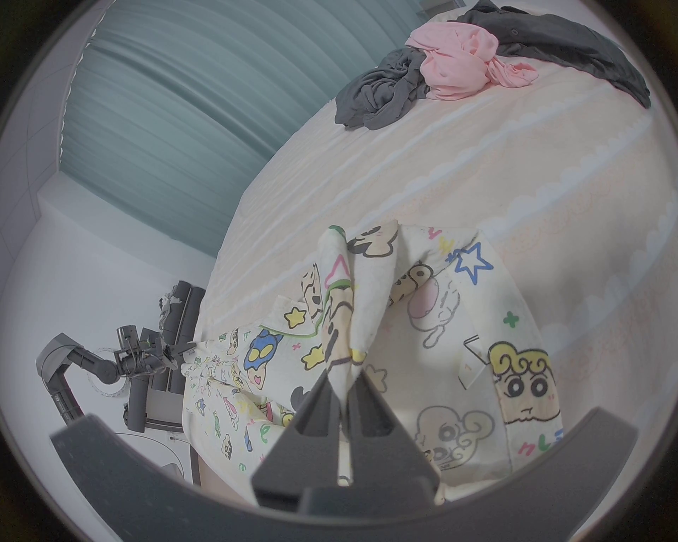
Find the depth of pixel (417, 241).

around 10.5 cm

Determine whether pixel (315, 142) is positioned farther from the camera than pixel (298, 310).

yes

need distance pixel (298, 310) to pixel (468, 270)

around 13.9 cm

